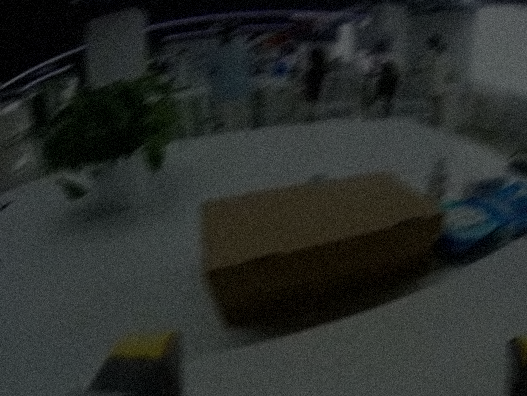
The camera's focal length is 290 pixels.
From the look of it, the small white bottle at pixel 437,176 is 1.4 feet from the camera.
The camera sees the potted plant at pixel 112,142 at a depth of 1.7 feet.
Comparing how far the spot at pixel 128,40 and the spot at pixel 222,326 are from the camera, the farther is the spot at pixel 128,40.
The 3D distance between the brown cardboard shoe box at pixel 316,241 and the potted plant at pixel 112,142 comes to 1.5 feet.
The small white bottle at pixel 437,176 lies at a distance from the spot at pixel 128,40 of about 19.2 feet.
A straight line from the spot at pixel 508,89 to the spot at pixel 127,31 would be 22.6 feet long.
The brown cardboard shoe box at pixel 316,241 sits 1.0 feet from the camera.
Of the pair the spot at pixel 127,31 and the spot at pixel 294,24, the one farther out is the spot at pixel 127,31.
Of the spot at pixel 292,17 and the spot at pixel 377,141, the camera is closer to the spot at pixel 377,141.
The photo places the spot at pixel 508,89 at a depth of 10.8 feet.
